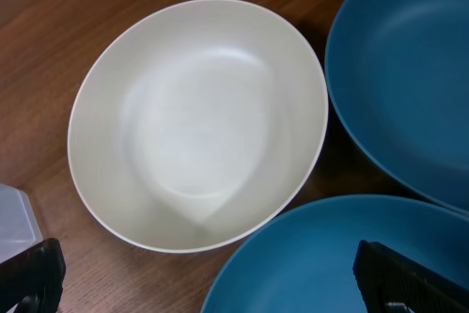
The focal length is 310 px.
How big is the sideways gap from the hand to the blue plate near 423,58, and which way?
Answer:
16.3 cm to the right.
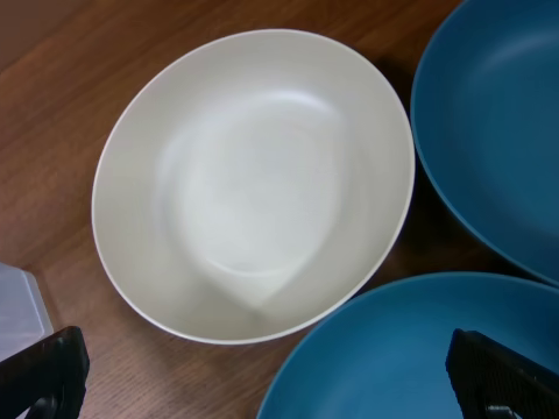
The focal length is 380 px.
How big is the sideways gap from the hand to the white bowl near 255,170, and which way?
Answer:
1.7 cm to the left.
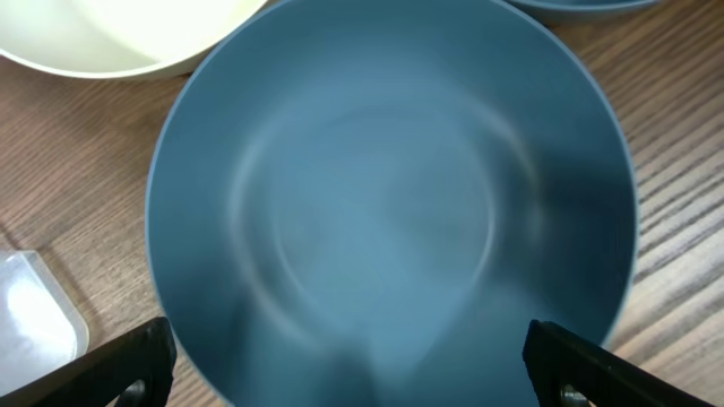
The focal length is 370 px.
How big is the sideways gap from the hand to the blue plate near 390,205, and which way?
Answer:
1.6 cm to the right.
